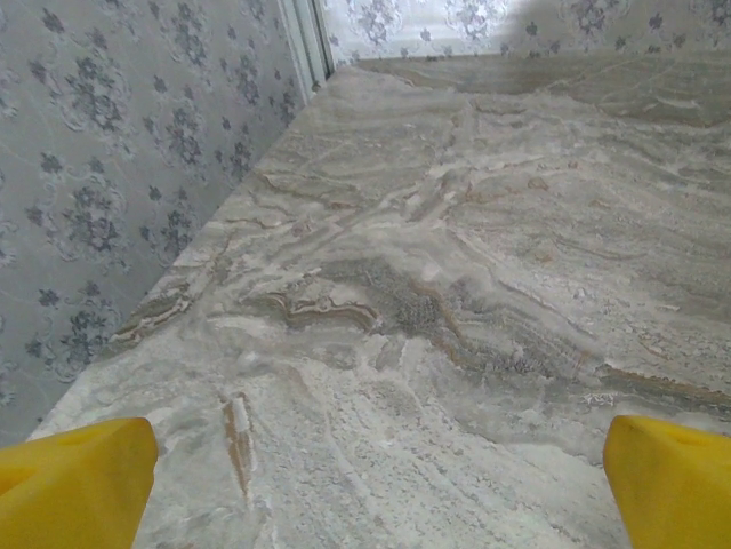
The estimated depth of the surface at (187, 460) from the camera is 0.208 m.
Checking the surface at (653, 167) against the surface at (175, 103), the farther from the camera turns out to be the surface at (175, 103).
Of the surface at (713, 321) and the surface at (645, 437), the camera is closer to the surface at (645, 437).
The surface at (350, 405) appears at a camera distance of 0.214 m.
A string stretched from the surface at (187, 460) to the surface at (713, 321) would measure 0.259 m.
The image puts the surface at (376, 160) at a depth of 0.365 m.
